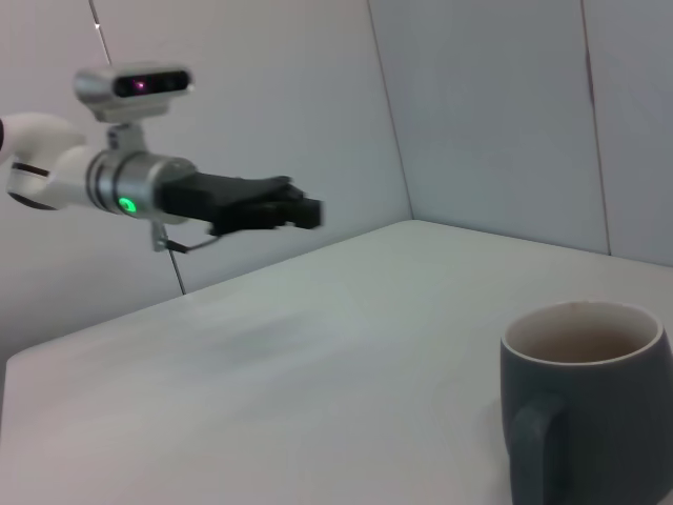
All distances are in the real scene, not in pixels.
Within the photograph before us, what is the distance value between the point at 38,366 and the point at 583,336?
23.91 inches

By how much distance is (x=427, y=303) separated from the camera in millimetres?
653

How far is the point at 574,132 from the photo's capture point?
0.655m

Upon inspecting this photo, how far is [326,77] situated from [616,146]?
45.3cm

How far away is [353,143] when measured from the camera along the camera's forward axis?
0.961 meters

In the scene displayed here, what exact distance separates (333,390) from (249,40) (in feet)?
1.819

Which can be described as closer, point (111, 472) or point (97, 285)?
point (111, 472)

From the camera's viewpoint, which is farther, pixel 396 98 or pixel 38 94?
pixel 396 98

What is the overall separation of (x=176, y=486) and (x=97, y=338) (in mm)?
398

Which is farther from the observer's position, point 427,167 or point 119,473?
point 427,167

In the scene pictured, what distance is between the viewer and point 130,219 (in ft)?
2.783

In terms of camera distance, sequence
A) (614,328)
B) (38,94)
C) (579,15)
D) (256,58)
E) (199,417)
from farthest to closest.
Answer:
1. (256,58)
2. (38,94)
3. (579,15)
4. (199,417)
5. (614,328)

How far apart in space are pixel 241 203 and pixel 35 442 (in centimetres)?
26.9

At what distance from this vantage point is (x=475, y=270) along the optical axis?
717 mm

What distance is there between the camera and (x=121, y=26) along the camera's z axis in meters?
0.808

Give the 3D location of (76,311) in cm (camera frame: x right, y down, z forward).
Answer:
(-34.8, 7.5, 83.7)

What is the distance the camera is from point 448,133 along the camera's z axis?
853 millimetres

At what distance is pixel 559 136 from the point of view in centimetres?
67.4

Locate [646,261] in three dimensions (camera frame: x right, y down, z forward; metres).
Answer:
(0.294, 0.007, 0.625)

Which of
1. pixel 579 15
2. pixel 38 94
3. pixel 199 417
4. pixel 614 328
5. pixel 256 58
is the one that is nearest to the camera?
pixel 614 328

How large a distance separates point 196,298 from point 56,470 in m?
0.379

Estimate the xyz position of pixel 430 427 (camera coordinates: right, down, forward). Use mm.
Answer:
(59, 118, 433)

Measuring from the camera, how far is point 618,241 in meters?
0.648
